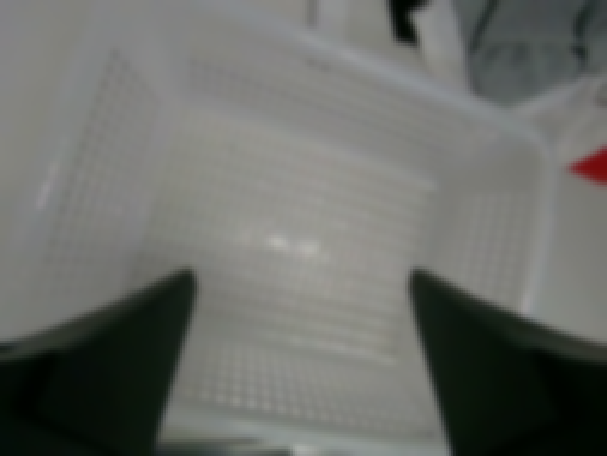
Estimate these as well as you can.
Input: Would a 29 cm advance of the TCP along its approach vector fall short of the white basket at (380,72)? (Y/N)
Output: N.
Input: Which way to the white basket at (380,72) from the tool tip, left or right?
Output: Right.
